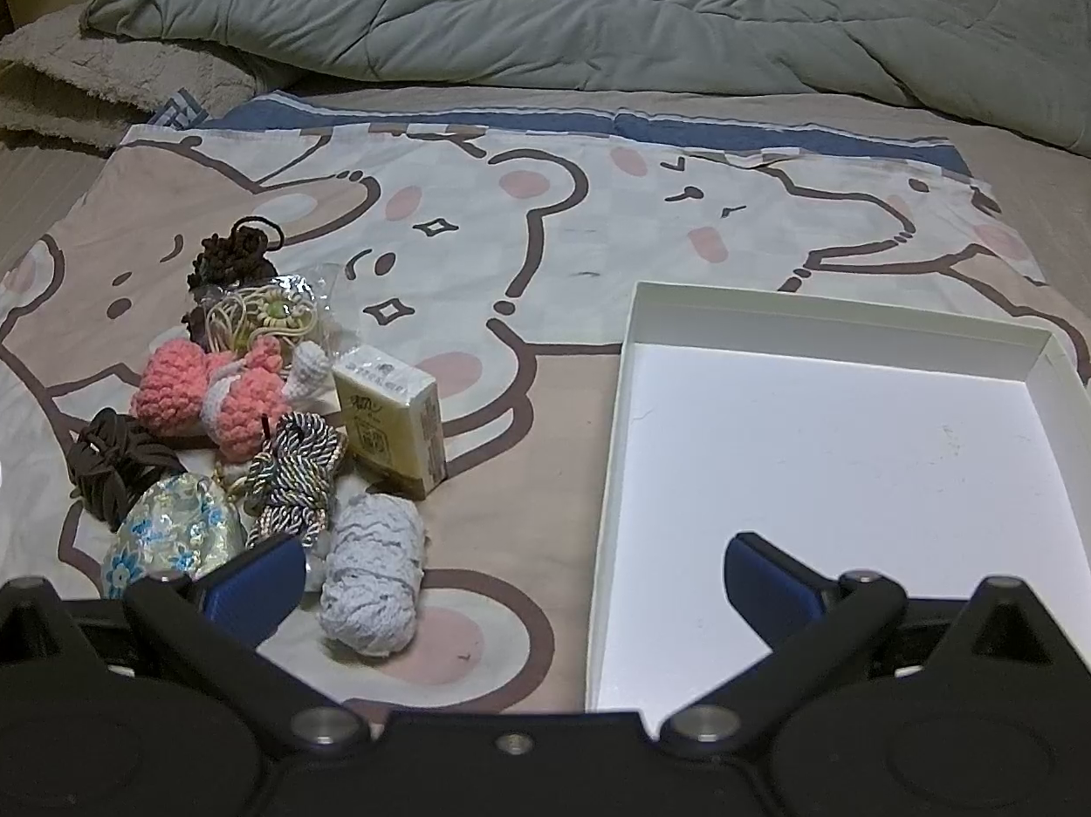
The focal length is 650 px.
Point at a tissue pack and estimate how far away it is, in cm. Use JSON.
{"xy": [393, 410], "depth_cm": 30.7}
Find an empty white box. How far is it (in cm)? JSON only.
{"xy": [854, 471], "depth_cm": 34.6}
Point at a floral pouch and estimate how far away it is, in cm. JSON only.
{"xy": [174, 536], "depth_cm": 30.2}
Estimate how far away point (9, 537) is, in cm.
32.4
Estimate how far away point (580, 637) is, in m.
0.295
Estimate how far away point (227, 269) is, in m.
0.414
